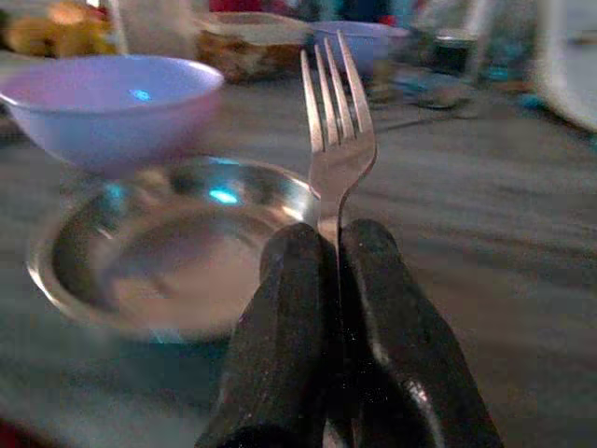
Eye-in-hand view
(1) Check which of point (492, 244) and the metal fork at pixel (337, 121) is farther from the camera.
A: point (492, 244)
B: the metal fork at pixel (337, 121)
Solution: A
(2) Check which of point (131, 432) and point (15, 189) is farther from the camera.
A: point (15, 189)
B: point (131, 432)
Solution: A
(3) Check which of point (206, 268) and point (323, 140) is farther from the camera.
A: point (206, 268)
B: point (323, 140)
Solution: A
(4) Check which of point (490, 310) and point (44, 409) is farther from the camera.
A: point (490, 310)
B: point (44, 409)
Solution: A
